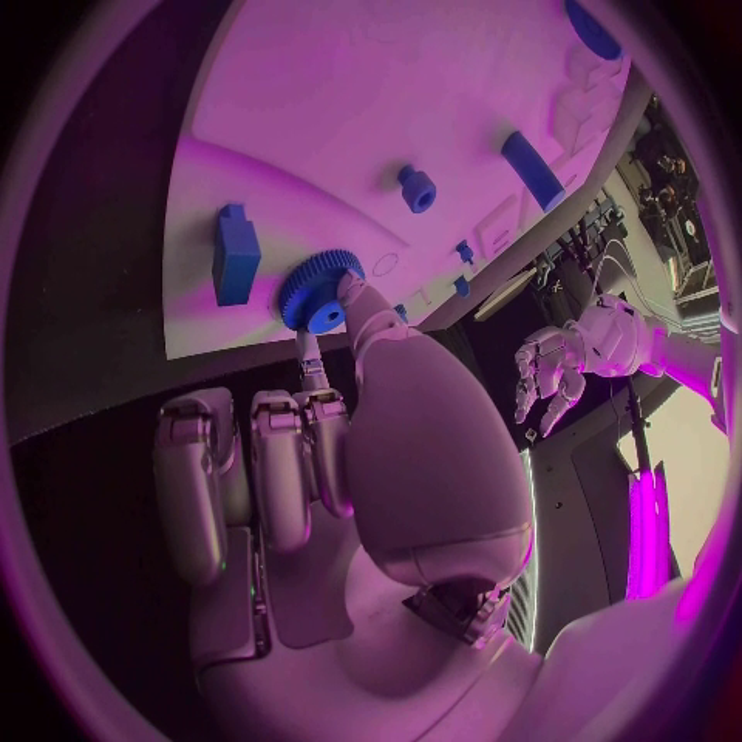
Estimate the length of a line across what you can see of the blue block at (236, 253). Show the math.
Physical size ≈ 3.2 cm
Endpoints: (234, 305), (239, 204)
Size in pixels = √((239 − 234)² + (305 − 204)²) = 101 px
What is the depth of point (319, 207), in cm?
8.5
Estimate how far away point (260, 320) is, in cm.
13.4
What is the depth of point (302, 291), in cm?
11.4
